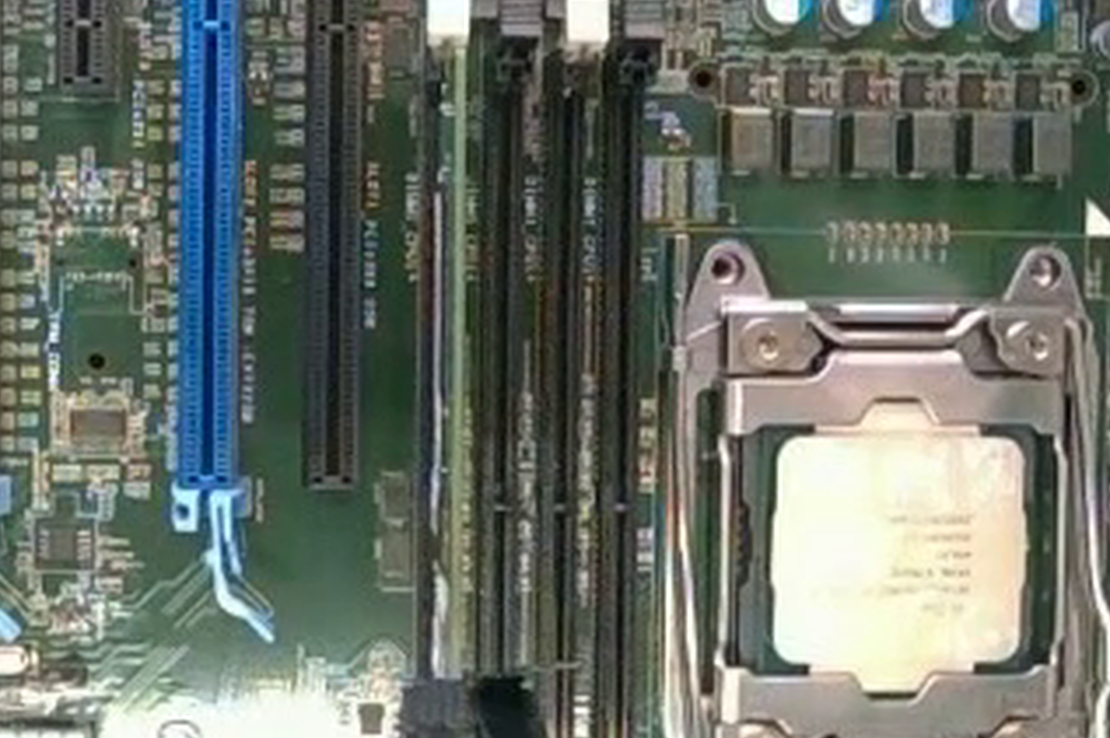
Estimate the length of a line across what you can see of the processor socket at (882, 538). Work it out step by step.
Physical size ~ 7.7 cm
Opposite edges: (667, 538), (1101, 538)
Apparent size = 1101 - 667 = 434 px
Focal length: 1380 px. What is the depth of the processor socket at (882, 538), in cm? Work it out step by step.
Depth = focal length * physical size / apparent size = 1380 * 7.7 / 434 = 24.5 cm
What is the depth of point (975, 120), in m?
0.233
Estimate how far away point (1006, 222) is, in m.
0.240
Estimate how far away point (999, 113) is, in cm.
23.4
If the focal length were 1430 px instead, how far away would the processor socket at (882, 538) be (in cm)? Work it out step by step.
Depth = focal length * physical size / apparent size = 1430 * 7.7 / 434 = 25.4 cm
